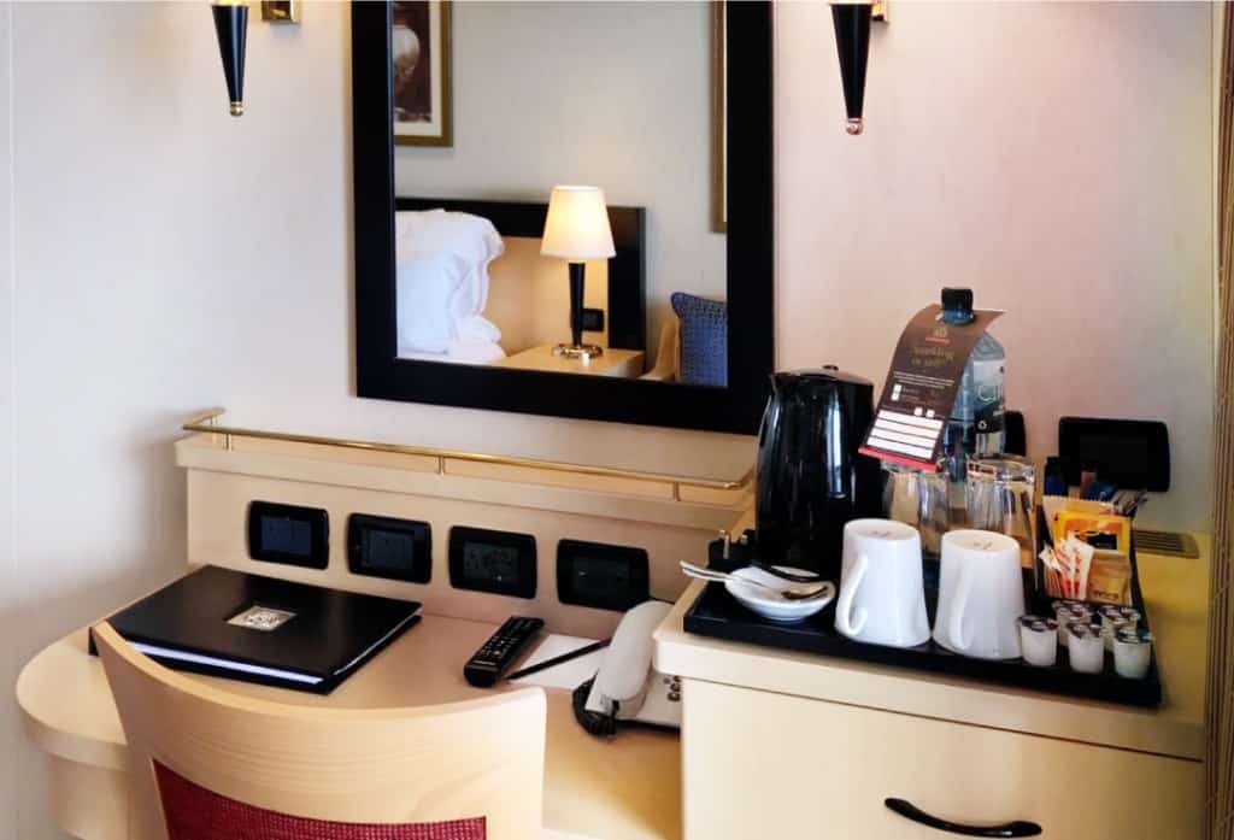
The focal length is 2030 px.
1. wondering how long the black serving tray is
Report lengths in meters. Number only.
0.40
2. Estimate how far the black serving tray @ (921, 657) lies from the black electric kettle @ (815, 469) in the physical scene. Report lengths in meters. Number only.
0.22
